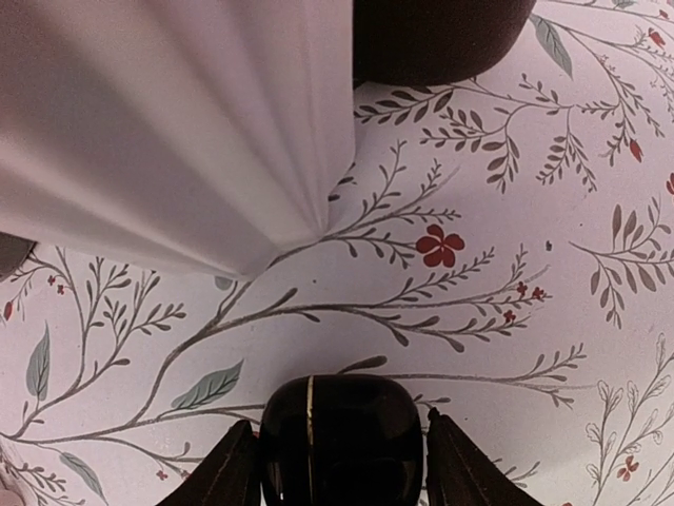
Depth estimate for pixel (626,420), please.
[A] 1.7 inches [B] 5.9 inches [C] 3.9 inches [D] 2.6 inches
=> [C]
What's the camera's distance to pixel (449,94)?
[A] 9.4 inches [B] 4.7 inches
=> [B]
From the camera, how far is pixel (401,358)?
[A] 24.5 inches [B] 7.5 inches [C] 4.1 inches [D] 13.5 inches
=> [C]
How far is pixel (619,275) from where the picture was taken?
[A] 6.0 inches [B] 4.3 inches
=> [B]
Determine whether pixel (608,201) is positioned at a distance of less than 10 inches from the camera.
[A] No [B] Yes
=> [B]
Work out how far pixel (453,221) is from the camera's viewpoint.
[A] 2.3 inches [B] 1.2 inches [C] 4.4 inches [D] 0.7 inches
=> [C]
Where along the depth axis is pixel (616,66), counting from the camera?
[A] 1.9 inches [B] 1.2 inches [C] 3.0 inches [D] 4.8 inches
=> [D]
